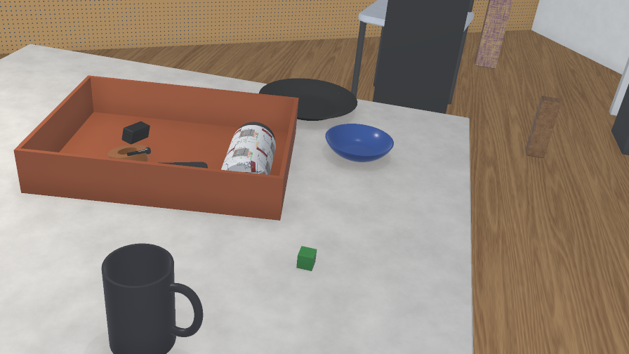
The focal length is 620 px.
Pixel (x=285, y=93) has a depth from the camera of 136 centimeters.
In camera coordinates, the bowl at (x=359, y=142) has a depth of 120 centimeters.
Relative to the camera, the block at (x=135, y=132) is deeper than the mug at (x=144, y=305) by 40 centimeters.
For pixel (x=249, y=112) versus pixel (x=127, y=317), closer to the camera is pixel (x=127, y=317).
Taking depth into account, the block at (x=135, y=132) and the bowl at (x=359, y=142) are 41 centimeters apart.
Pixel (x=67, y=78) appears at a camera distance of 134 centimeters.
